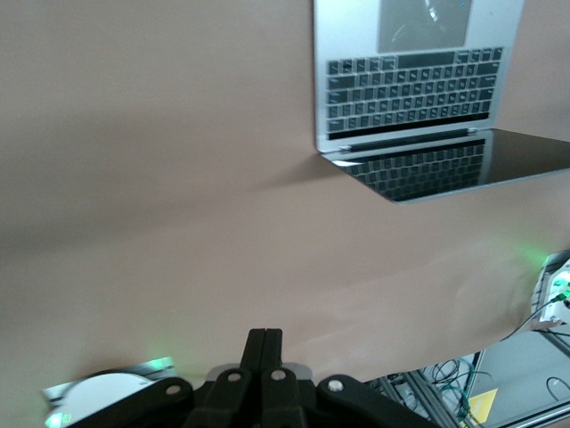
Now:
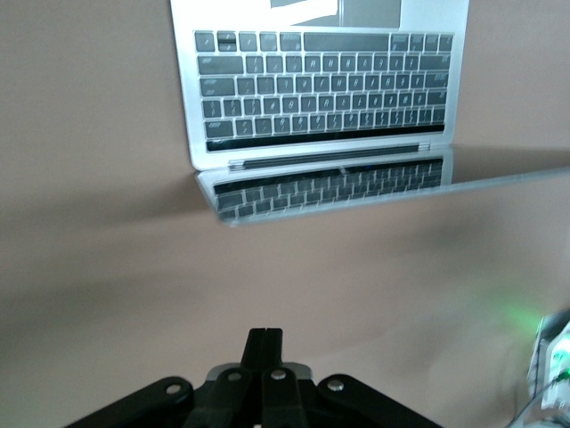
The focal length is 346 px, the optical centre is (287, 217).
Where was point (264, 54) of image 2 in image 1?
[369, 73]
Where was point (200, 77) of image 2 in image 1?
[328, 91]
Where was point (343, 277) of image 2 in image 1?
[404, 223]
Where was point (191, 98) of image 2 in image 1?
[321, 105]
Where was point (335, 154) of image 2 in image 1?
[409, 139]
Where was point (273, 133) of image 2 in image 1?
[371, 125]
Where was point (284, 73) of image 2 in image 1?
[382, 84]
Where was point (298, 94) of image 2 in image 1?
[391, 98]
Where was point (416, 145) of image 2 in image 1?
[466, 130]
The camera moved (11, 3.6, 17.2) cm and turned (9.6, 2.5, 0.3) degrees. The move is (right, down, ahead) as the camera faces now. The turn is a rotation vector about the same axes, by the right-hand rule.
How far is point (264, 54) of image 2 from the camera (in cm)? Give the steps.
Match in image 1: (369, 73)
Lens distortion: small
With the camera's turn undone = (369, 73) rotated by (-9.6, -2.5, -0.3) degrees = (349, 138)
Shift in x = 349 − 264 = 85 px
Pixels from centre = 349 − 287 = 62 px
Depth = (focal length × move right − pixels from centre × move ahead) / shift = (346 × 11 − 62 × 17.2) / 85 = (3806 − 1066.4) / 85 = 2739.6 / 85 = 32.2 cm
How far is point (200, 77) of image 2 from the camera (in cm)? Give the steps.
Match in image 1: (328, 91)
Lens distortion: small
With the camera's turn undone = (328, 91) rotated by (-9.6, -2.5, -0.3) degrees = (311, 154)
Shift in x = 311 − 200 = 111 px
Pixels from centre = 311 − 287 = 24 px
Depth = (focal length × move right − pixels from centre × move ahead) / shift = (346 × 11 − 24 × 17.2) / 111 = (3806 − 412.8) / 111 = 3393.2 / 111 = 30.6 cm
